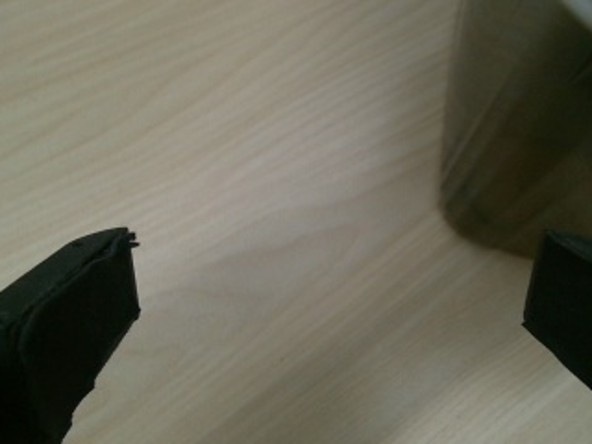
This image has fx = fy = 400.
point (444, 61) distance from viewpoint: 9.4 inches
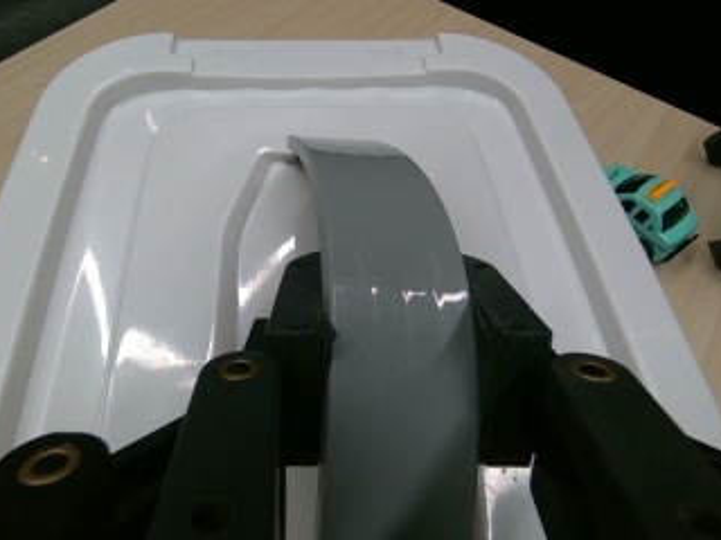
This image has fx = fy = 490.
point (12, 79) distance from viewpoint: 13.6 inches
